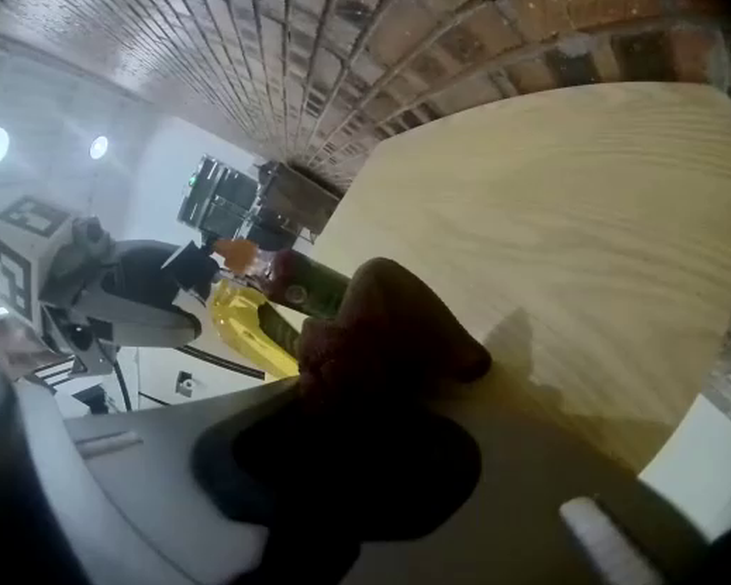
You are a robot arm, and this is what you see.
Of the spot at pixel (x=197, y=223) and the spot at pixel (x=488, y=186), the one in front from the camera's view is the spot at pixel (x=488, y=186).
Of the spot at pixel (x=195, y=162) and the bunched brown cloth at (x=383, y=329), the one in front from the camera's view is the bunched brown cloth at (x=383, y=329).
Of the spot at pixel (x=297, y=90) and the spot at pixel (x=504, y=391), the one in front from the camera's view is the spot at pixel (x=504, y=391).
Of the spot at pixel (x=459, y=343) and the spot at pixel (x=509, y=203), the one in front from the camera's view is the spot at pixel (x=459, y=343).
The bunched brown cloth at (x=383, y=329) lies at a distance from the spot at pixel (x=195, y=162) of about 602.2 cm.
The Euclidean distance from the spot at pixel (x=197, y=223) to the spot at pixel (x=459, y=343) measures 611.2 cm.
